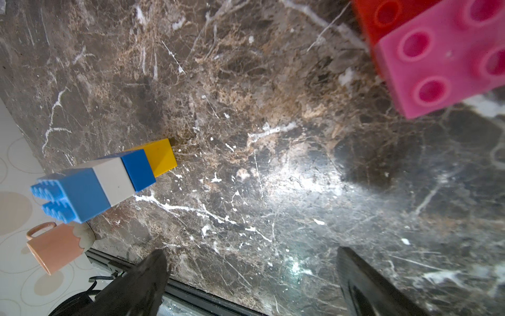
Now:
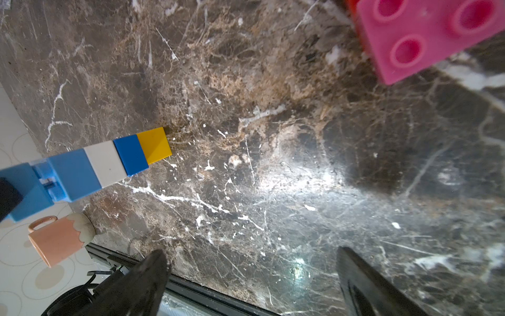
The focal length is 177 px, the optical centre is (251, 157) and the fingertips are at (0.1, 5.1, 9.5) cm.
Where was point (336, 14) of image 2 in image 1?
[350, 38]
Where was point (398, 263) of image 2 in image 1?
[406, 277]
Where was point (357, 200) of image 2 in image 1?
[367, 216]
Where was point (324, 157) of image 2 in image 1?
[335, 174]
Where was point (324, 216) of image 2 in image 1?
[334, 230]
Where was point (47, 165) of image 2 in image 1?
[57, 187]
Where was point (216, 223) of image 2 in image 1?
[223, 233]
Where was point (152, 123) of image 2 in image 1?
[156, 134]
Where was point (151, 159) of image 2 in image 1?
[157, 171]
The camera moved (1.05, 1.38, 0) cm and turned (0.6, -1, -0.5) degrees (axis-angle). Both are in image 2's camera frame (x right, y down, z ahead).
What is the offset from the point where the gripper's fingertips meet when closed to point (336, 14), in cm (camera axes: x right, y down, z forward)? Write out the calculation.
Same point in image 1: (350, 38)
Lens distortion: small
With the camera's turn undone = (350, 38) rotated by (-0.6, 1, 0.5) degrees = (354, 40)
Disparity in y = 40 - 14 = 26 px
Pixels from centre = 40 - 157 = -117 px
Depth = (focal length * move down - pixels from centre * move ahead) / disparity = (177 * 1.38 - (-117) * 0) / 26 = (244.26 - 0) / 26 = 244.26 / 26 = 9.4 cm
Right of the camera ≈ 4.5 cm
Down from the camera ≈ -7.0 cm
Offset = (right, down, depth) - fingertips = (4.5, -7.0, 9.4) - (0.1, 5.1, 9.5) = (4.4, -12.1, -0.1) cm
Between the fingers? no
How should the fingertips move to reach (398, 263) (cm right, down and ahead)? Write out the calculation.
Same point in image 1: (406, 277)
Lens distortion: small
With the camera's turn undone = (406, 277) rotated by (-0.6, 1, 0.5) degrees = (412, 283)
Disparity in y = 283 - 263 = 20 px
Pixels from centre = 283 - 157 = 126 px
Depth = (focal length * move down - pixels from centre * move ahead) / disparity = (177 * 1.38 - 126 * 0) / 20 = (244.26 - 0) / 20 = 244.26 / 20 = 12.2 cm
Right of the camera ≈ 10.1 cm
Down from the camera ≈ 6.9 cm
Offset = (right, down, depth) - fingertips = (10.1, 6.9, 12.2) - (0.1, 5.1, 9.5) = (10.0, 1.8, 2.7) cm
Between the fingers? no
